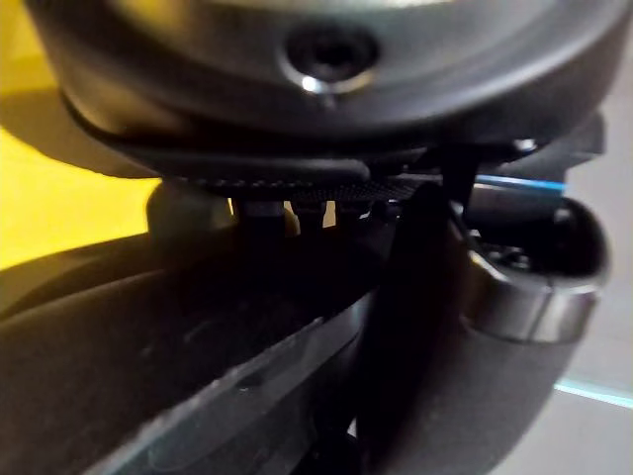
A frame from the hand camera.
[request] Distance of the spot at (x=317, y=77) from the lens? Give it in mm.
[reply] 45
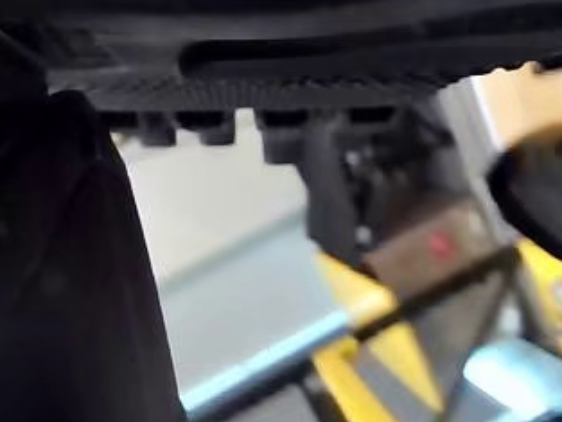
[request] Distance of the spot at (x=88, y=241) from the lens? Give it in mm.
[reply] 65
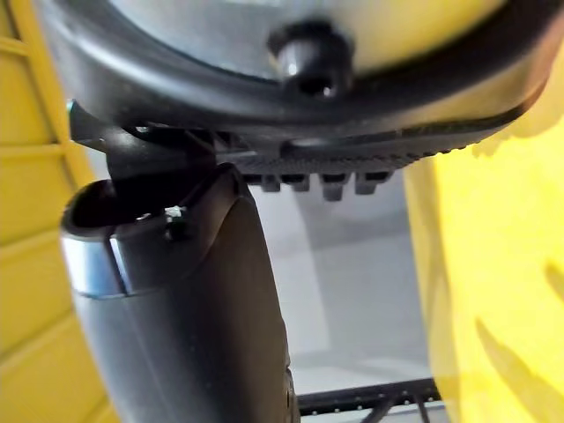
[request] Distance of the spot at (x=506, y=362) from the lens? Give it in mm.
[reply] 228
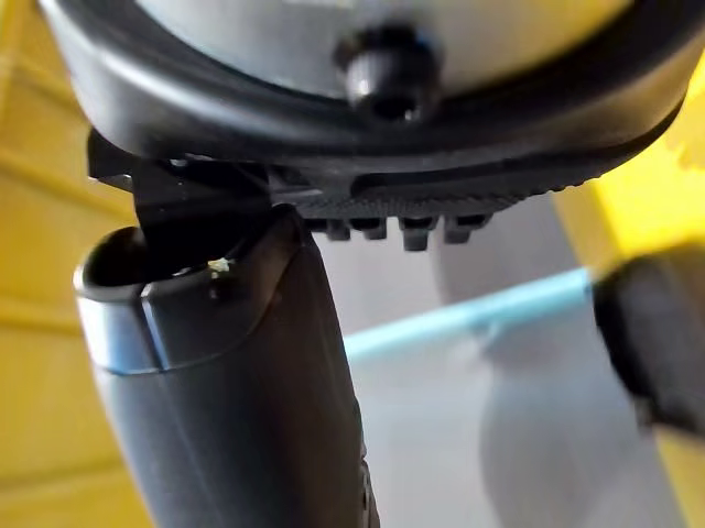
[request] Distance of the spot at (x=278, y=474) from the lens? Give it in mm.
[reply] 61
